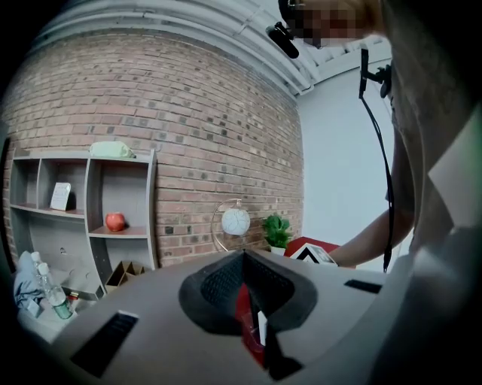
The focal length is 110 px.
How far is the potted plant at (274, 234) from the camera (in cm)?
73.3
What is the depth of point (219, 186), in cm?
65.8
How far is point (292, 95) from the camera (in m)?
1.25
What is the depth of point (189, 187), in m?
0.56
